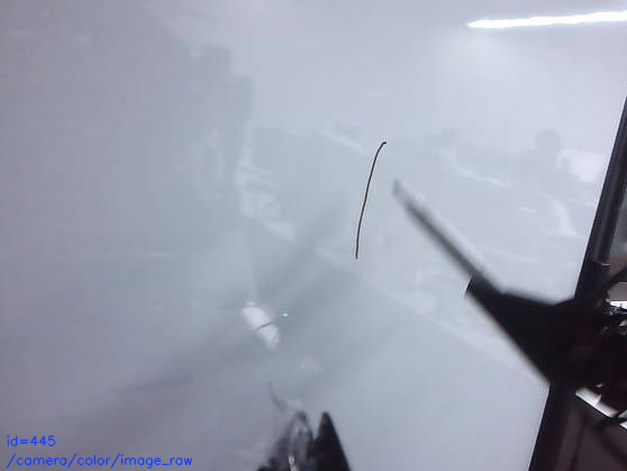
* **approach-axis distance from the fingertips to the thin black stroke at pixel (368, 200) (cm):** 32
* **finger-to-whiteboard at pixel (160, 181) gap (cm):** 27
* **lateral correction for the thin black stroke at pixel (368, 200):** right
